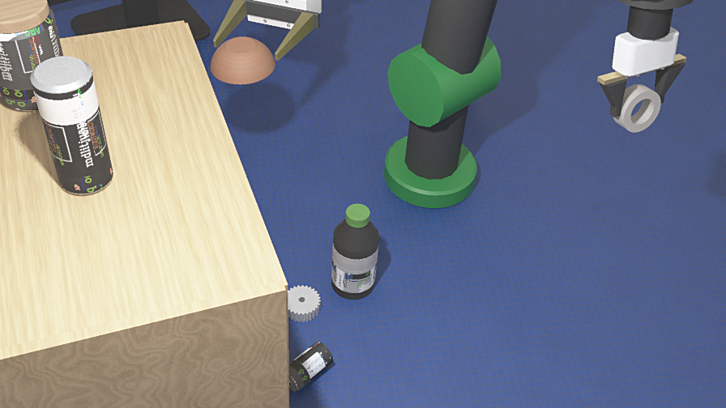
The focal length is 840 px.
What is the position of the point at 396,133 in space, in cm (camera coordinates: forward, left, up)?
(139.1, -5.5, 11.6)

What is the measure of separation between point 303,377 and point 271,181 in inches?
14.71

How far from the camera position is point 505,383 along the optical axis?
1.061 m

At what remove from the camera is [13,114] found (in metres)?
0.916

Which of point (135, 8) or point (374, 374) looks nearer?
point (374, 374)

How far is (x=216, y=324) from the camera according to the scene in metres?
0.765

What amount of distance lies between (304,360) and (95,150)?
0.379m

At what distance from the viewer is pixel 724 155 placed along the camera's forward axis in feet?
4.583

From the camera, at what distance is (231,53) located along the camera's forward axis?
3.354 ft

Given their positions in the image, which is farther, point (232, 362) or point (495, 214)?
point (495, 214)

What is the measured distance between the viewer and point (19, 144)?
34.75 inches

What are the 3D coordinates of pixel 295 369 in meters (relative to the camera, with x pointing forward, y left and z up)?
(1.020, 0.082, -0.200)

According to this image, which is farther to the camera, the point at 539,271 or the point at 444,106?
the point at 539,271

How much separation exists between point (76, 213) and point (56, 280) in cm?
8.4

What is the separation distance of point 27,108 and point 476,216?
650 mm

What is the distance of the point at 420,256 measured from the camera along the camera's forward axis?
3.950ft

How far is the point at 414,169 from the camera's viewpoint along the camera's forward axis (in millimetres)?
1268
